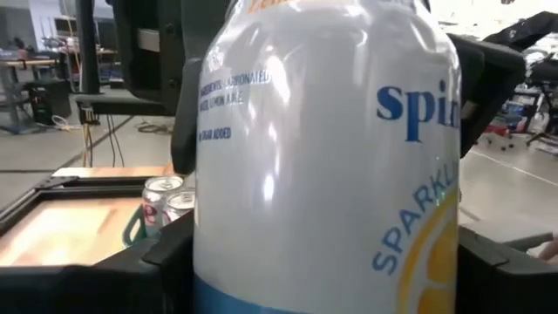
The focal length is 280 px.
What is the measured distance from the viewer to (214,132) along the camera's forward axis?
68mm

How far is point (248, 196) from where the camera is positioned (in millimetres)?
60

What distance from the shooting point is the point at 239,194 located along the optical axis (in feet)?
0.20

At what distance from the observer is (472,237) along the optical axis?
0.07m

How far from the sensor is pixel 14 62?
11.864 feet

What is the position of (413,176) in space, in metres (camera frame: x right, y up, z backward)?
(0.027, -0.003, -0.058)

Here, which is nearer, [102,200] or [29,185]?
[102,200]

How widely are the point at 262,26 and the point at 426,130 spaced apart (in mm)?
42

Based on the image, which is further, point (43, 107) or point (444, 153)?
point (43, 107)

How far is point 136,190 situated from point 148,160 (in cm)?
249.0

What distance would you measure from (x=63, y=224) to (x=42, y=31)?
4667 millimetres

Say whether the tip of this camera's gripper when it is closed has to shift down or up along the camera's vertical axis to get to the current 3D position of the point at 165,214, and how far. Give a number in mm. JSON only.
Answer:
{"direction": "down", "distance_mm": 53}

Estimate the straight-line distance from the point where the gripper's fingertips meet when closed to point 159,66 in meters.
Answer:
0.10

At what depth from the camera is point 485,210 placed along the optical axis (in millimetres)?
2401

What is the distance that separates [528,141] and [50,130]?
22.558 feet

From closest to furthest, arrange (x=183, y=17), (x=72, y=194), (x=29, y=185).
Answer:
(x=183, y=17)
(x=72, y=194)
(x=29, y=185)

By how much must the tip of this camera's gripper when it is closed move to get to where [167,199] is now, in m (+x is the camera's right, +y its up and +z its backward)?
(-0.166, -0.035, -0.276)

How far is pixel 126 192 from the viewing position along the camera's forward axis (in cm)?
62.2

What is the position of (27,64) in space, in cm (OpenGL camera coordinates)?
(-336.0, 125.4, -370.0)

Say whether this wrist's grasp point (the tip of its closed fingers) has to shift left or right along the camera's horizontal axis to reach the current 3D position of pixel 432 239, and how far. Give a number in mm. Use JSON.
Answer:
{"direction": "right", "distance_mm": 22}

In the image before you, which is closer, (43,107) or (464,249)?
(464,249)

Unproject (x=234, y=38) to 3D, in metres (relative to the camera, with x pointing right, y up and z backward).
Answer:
(-0.011, 0.029, -0.067)

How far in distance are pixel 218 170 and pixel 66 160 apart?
3.60 meters

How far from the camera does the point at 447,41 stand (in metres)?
0.07

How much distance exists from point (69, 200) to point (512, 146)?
5.59m

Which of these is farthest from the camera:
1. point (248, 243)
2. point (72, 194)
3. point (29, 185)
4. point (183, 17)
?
point (29, 185)

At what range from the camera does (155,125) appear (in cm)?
404.8
